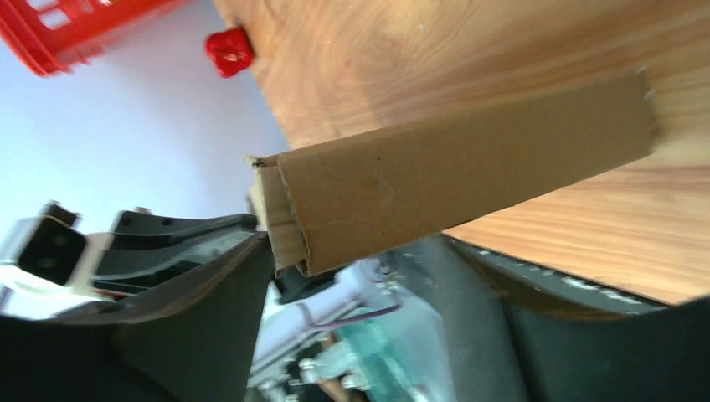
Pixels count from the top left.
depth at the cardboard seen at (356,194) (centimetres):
9.5
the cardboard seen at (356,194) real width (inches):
1.2
